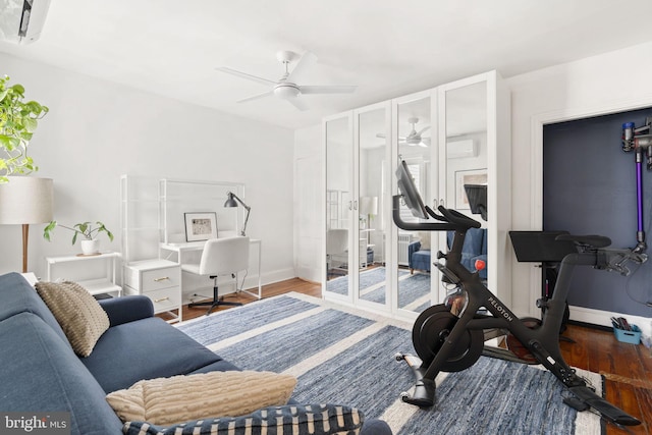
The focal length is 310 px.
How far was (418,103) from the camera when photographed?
327 centimetres

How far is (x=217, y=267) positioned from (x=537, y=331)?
293 centimetres

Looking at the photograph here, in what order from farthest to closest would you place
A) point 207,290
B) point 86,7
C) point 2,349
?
point 207,290
point 86,7
point 2,349

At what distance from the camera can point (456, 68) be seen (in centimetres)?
301

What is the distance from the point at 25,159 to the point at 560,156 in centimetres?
444

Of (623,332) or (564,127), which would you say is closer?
(623,332)

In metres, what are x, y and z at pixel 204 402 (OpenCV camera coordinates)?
(-0.29, 0.45, 0.75)

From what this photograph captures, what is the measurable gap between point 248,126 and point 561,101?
3.82 m

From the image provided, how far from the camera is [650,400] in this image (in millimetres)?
1954

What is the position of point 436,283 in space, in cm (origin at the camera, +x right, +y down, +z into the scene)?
(110, 66, 312)

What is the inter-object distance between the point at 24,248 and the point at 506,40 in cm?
425

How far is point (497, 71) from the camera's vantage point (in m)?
2.90

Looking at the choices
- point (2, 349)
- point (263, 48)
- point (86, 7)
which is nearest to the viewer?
point (2, 349)

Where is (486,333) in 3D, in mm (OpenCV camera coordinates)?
(1126, 815, 2199)

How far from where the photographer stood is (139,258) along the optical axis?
3.65 meters

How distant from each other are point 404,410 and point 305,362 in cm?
84

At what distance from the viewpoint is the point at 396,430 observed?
171cm

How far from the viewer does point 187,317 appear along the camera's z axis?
11.4ft

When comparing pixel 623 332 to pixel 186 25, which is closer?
pixel 186 25

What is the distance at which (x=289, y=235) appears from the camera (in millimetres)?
5332

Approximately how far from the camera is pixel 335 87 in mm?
2689

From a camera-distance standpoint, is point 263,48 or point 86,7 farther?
point 263,48

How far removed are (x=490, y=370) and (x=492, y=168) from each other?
5.36 feet
